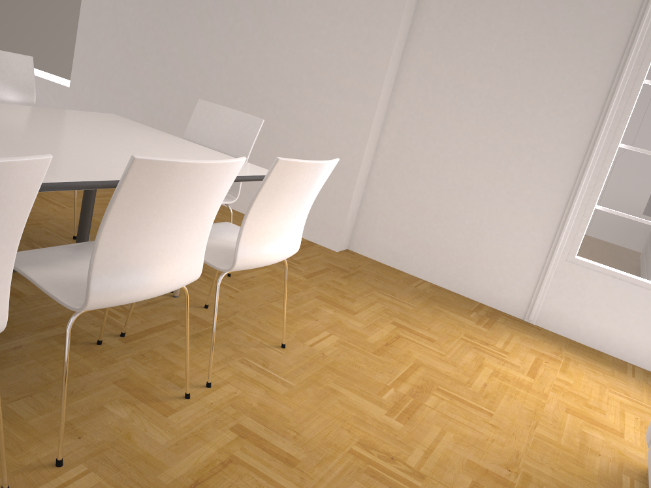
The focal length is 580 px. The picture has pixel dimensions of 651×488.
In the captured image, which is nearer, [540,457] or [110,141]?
[540,457]

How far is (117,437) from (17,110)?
171 centimetres

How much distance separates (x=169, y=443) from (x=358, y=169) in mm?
2793

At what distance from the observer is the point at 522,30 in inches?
150

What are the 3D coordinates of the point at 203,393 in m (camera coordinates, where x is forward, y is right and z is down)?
(2.19, -0.46, 0.56)

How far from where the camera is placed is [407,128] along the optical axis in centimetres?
425

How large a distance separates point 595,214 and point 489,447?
6.80 feet

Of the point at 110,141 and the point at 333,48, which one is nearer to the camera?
the point at 110,141

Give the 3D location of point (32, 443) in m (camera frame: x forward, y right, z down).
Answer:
(1.72, -0.86, 0.59)

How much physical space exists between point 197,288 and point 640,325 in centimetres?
276

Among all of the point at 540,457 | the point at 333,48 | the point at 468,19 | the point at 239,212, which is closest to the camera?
the point at 540,457

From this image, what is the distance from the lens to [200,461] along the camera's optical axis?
183 cm

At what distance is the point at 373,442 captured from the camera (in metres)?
2.17

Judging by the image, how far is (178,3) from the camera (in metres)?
4.87

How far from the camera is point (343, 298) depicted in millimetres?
3530

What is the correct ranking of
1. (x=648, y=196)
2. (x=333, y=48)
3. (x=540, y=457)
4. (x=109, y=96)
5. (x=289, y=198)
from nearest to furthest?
(x=289, y=198)
(x=540, y=457)
(x=648, y=196)
(x=333, y=48)
(x=109, y=96)

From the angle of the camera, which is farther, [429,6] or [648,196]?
[429,6]

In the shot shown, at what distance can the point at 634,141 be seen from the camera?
11.9ft

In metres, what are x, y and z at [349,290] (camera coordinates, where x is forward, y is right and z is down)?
(3.69, 0.15, 0.30)

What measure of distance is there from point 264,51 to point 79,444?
3505 mm

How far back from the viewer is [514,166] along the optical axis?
3933 millimetres

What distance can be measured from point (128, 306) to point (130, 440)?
97cm

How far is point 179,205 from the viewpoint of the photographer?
1.67 metres
